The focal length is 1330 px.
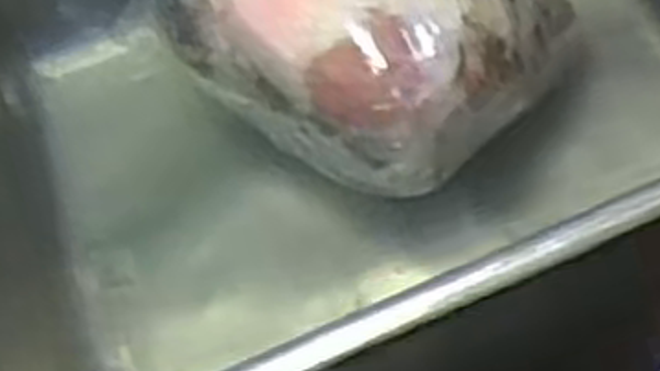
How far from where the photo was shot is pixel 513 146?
1.138 m

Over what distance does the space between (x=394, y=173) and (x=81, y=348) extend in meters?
0.306

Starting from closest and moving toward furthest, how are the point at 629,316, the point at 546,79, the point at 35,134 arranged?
1. the point at 629,316
2. the point at 546,79
3. the point at 35,134

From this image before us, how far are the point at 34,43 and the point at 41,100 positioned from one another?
0.155 metres

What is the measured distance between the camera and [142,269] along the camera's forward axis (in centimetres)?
114.4

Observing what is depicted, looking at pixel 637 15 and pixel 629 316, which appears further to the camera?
pixel 637 15

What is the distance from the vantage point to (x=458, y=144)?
41.45 inches

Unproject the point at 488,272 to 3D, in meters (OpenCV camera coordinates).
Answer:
(0.076, 0.042, 0.641)

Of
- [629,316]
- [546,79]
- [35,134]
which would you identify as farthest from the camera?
[35,134]

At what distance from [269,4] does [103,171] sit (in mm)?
218

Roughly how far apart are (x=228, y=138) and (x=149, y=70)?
9.7 centimetres

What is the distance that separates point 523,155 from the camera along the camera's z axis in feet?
3.753

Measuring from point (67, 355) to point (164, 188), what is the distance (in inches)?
6.27

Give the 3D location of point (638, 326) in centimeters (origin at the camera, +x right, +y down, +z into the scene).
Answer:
(19.5, 8.9, 82.6)

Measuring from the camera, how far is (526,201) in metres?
1.157

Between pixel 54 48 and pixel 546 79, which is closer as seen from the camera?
pixel 546 79

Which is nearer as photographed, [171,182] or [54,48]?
[171,182]

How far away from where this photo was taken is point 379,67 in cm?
106.0

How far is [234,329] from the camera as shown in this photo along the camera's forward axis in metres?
1.141

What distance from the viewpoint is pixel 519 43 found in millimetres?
1065

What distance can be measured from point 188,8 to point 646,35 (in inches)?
15.57

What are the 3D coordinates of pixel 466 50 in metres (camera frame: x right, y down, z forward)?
(0.108, -0.107, 1.048)

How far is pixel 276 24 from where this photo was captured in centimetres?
107.4
